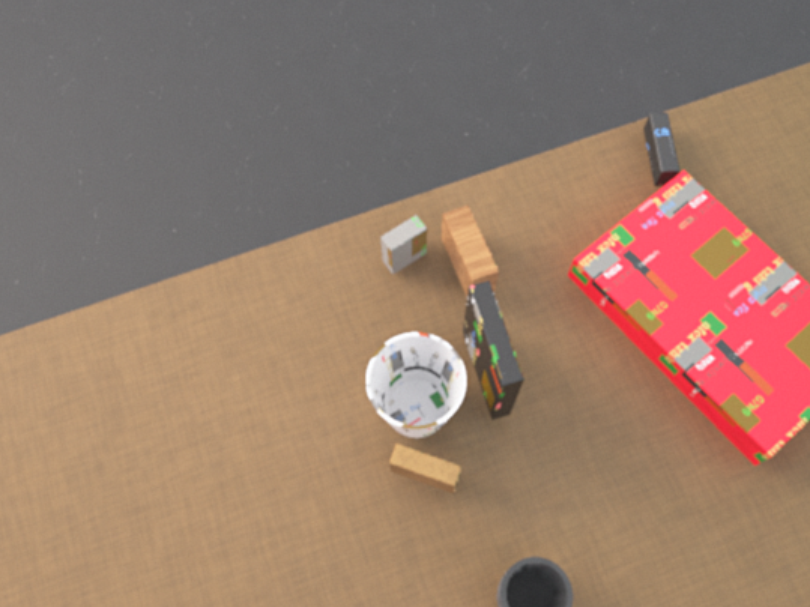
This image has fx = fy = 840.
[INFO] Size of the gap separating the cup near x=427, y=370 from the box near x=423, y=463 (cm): 1.0
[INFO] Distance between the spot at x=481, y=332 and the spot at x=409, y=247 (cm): 12.7
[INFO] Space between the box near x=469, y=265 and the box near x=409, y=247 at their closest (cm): 1.8
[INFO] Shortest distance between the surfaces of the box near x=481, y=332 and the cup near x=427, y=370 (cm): 2.0
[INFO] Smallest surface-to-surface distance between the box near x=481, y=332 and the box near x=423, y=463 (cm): 5.3
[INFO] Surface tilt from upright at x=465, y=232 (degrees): 90
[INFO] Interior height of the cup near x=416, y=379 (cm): 8.0
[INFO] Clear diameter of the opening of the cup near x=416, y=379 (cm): 7.1
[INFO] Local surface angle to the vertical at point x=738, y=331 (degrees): 90
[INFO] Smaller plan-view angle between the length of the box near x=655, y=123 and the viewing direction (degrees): 1
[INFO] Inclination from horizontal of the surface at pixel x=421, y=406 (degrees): 0
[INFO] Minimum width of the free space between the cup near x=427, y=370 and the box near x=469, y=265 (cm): 7.2
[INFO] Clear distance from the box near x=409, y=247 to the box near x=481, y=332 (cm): 8.0
